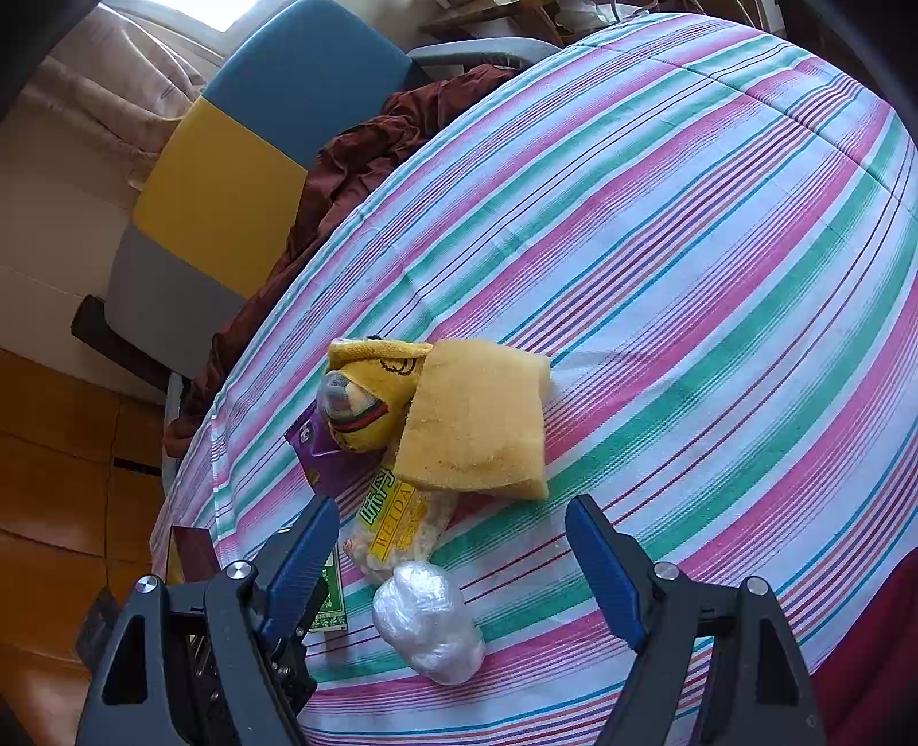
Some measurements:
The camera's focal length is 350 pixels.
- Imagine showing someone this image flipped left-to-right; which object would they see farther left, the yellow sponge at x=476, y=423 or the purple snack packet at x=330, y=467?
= the yellow sponge
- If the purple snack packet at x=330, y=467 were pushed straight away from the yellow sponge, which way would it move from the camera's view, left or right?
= left
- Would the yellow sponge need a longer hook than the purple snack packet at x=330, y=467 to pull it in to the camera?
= no
